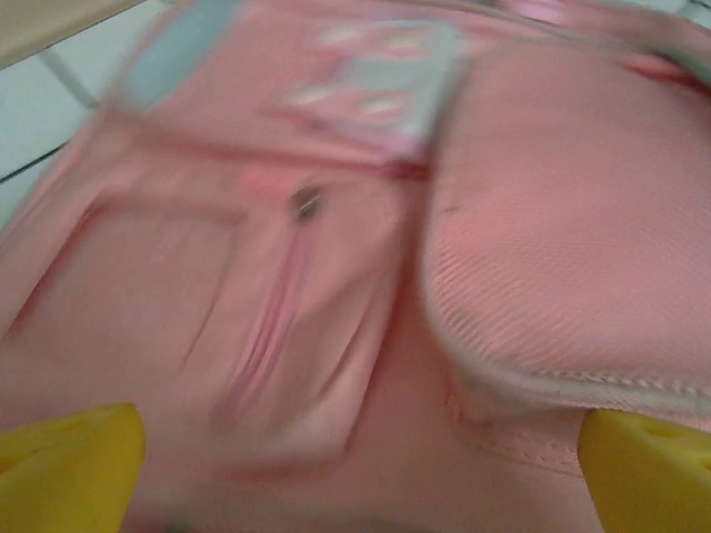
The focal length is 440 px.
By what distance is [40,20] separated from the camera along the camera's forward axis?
33.9 centimetres

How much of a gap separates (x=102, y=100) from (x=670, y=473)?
1.157 ft

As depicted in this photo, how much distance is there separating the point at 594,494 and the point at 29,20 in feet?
1.489

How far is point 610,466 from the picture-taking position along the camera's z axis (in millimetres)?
85

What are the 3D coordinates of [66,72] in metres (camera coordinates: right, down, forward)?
(-0.206, -0.141, 0.312)

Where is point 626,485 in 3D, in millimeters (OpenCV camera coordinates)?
(50, 40, 80)

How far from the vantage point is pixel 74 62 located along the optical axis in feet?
1.040

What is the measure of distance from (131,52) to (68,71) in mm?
46

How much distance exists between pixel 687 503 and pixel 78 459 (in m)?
0.097

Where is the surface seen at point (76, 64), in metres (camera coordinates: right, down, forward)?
(-0.202, -0.148, 0.316)

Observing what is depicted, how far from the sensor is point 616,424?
83 millimetres

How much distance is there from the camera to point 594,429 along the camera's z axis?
0.089 meters

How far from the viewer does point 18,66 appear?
0.316 m

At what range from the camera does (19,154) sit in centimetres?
27.9

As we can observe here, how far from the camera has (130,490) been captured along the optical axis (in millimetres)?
89

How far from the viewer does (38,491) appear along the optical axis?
64mm
